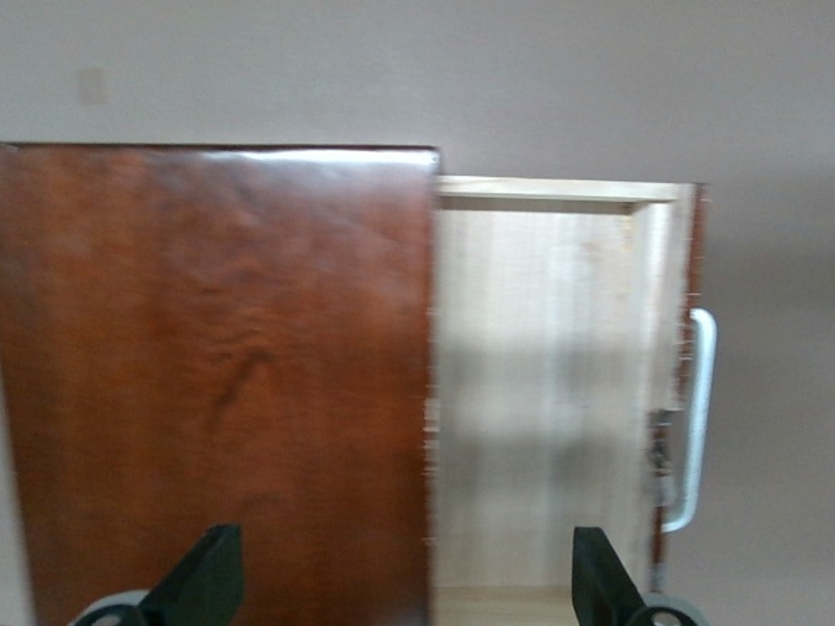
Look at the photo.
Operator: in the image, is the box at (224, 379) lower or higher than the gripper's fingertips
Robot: Higher
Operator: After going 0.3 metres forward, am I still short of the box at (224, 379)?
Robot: No
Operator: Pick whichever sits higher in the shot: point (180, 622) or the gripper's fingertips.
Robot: The gripper's fingertips
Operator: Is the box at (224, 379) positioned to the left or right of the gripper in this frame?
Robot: Left
